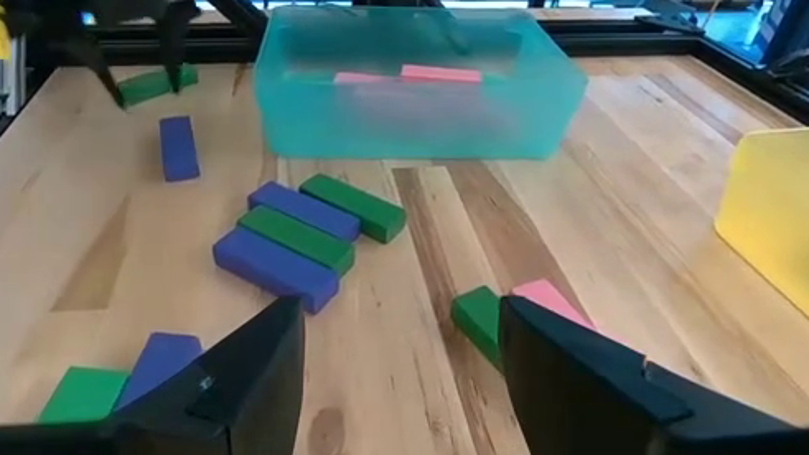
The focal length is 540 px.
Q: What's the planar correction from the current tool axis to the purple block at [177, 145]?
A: Shift 0.156 metres to the left and 0.033 metres down.
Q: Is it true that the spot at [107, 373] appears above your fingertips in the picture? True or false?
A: False.
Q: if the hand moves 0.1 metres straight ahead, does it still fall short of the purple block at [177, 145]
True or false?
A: True
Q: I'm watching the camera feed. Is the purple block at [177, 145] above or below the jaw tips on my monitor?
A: In the picture, the purple block at [177, 145] is above the jaw tips.
